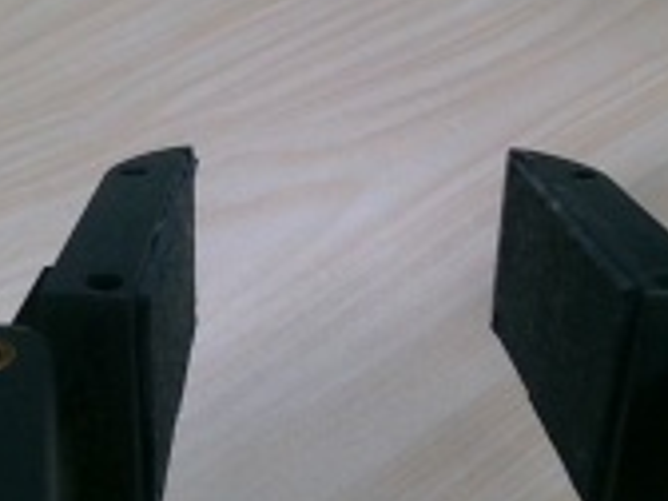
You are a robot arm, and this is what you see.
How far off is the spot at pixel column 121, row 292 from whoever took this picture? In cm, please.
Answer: 7.9 cm.
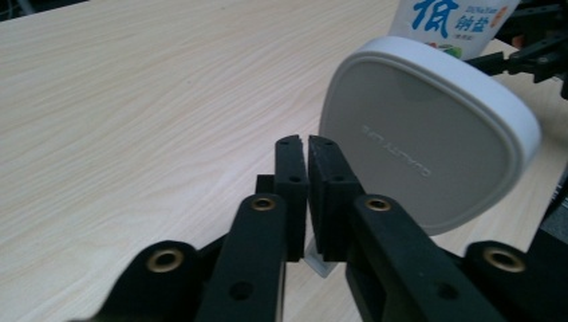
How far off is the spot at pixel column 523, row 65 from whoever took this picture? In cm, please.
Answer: 27.3 cm.
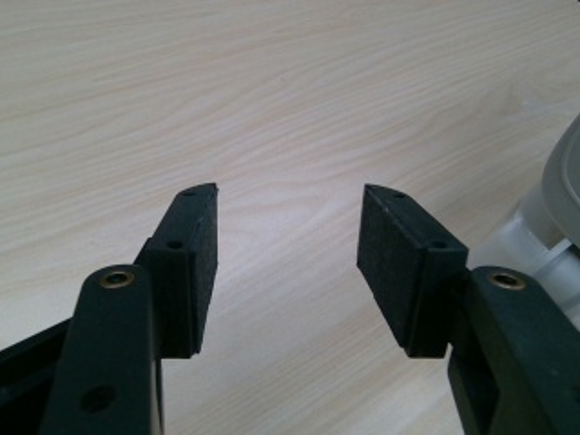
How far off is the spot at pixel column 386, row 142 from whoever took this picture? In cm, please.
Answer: 31.1 cm.
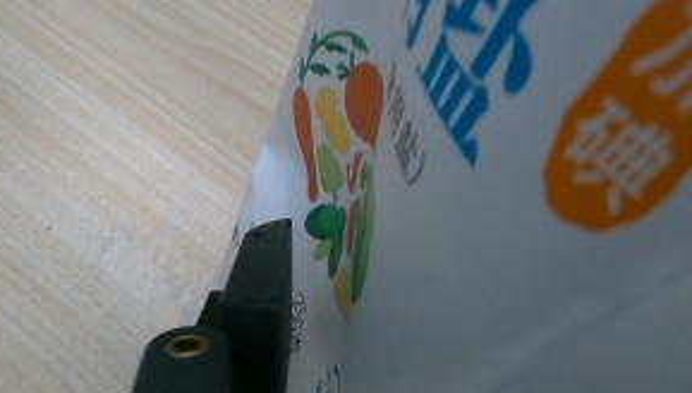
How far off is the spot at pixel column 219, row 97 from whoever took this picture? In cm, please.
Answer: 19.7 cm.
